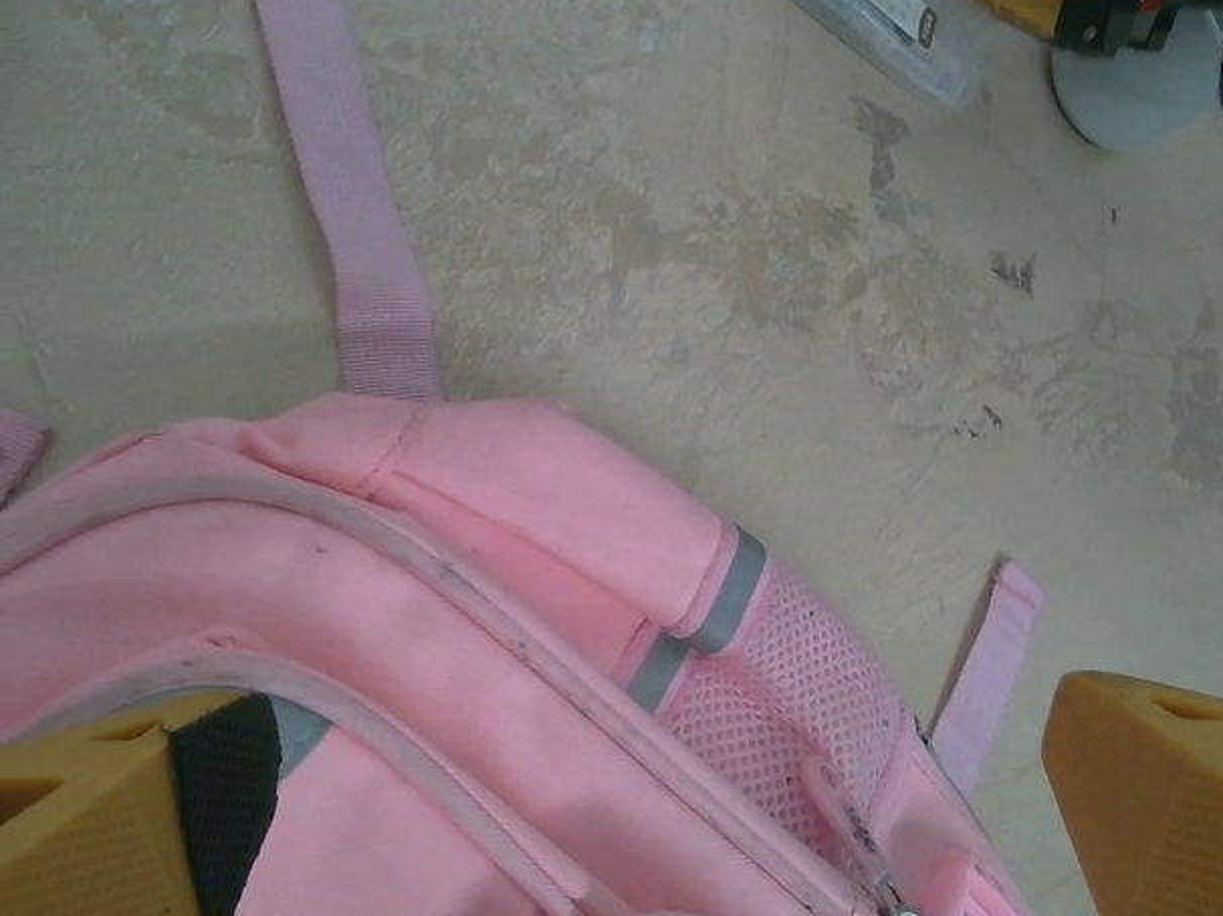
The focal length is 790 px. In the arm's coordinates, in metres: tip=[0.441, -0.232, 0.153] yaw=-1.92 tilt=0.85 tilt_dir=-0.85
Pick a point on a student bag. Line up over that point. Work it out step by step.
Student bag: at (404, 614)
Going straight down, the gripper lands at: (481, 684)
Error right in the image: about -0.014 m
Error up in the image: about 0.013 m
Image right, in the arm's axes = (cos(yaw), sin(yaw)) = (cos(-1.92), sin(-1.92)) = (-0.342, -0.940)
Image up, in the arm's axes = (-sin(yaw), cos(yaw)) = (0.940, -0.342)
Move = error right * image right + error up * image up = -0.014 * (-0.342, -0.940) + 0.013 * (0.940, -0.342) = (0.017, 0.009) m
New position = tip + move = (0.441, -0.232) + (0.017, 0.009) = (0.458, -0.223) m
Length of the move = sqrt(0.017^2 + 0.009^2) = 0.019 m
Lined up to begin with (within 0.02 m)? 0.019 < 0.02, so yes
